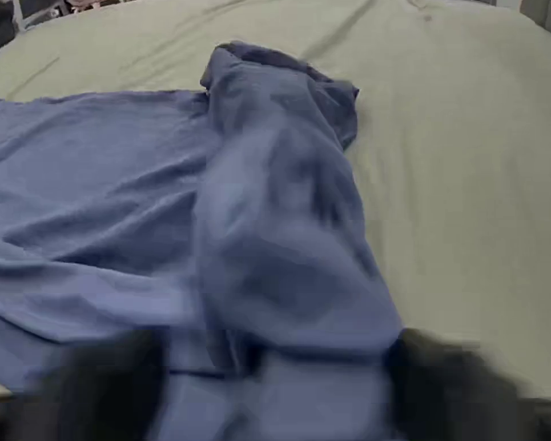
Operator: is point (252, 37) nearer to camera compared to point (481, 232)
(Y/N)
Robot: N
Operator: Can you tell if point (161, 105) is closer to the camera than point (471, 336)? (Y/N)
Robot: N
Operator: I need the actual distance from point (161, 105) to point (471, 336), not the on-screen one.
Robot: 0.351 m
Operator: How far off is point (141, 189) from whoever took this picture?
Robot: 0.244 m
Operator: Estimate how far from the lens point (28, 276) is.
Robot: 0.186 m
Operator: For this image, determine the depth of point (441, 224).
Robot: 0.217 m
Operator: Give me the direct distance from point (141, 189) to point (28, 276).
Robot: 0.111 m
